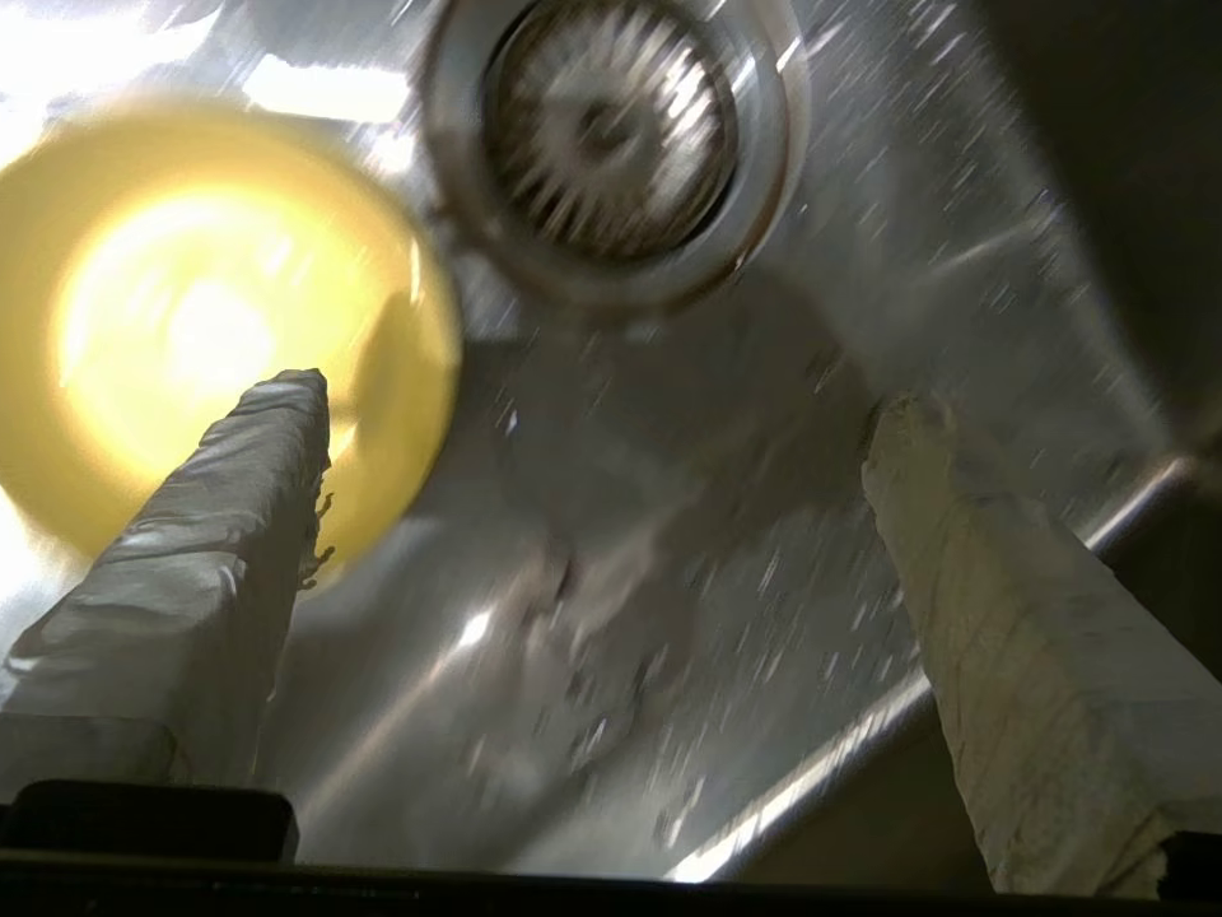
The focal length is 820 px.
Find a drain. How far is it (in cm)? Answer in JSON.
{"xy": [607, 125], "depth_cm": 25.3}
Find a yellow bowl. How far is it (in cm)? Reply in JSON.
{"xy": [183, 259], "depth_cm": 24.1}
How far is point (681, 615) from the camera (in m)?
0.295
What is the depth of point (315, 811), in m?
0.287
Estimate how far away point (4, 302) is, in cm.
23.0
